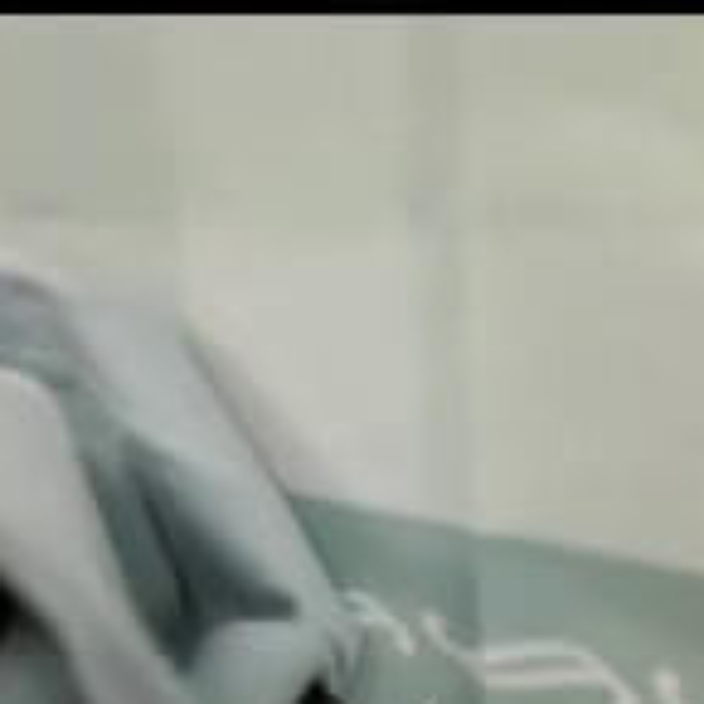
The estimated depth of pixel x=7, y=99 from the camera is 19.8 cm.
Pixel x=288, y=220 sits 16.8 cm from the camera.
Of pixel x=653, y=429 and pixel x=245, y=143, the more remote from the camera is pixel x=245, y=143.
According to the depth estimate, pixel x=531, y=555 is 16.4 cm from the camera.
